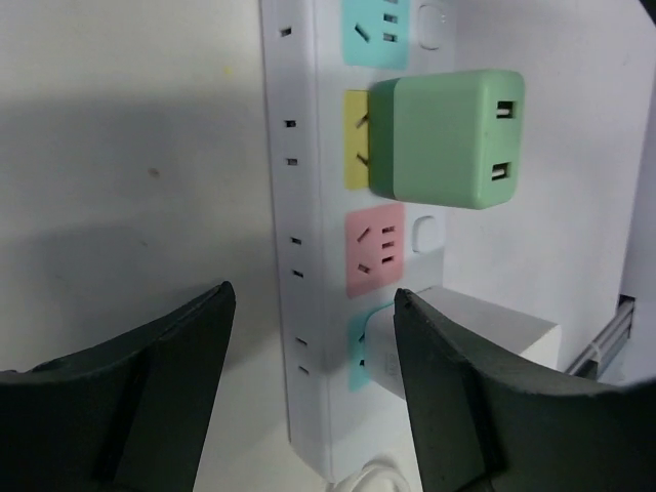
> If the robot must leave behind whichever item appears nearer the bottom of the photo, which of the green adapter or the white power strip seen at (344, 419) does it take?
The green adapter.
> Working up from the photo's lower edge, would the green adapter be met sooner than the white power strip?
No.
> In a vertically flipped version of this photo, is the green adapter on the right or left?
Right.
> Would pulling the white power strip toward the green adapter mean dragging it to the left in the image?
No.
